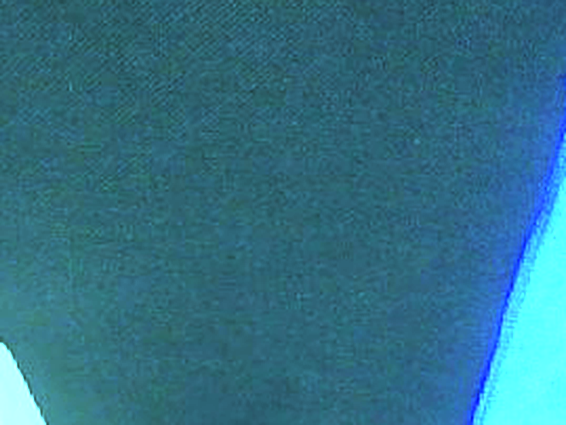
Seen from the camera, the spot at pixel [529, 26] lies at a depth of three hundred fifty-two millimetres.
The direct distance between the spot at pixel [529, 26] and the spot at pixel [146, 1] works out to one hundred five millimetres.
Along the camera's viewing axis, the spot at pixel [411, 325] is four hundred twenty-three millimetres out.
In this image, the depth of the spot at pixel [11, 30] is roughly three hundred sixty-eight millimetres.
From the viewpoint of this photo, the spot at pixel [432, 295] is four hundred fifteen millimetres away.
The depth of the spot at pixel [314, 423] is four hundred fifty-six millimetres.
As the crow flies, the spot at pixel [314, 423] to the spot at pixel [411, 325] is fifty-nine millimetres.
